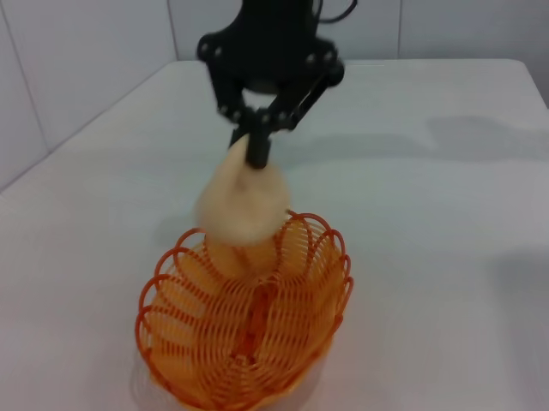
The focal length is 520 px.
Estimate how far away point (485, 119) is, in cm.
64.1
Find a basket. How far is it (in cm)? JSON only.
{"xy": [235, 323], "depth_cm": 36.7}
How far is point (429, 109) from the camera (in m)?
0.680
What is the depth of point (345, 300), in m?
0.337
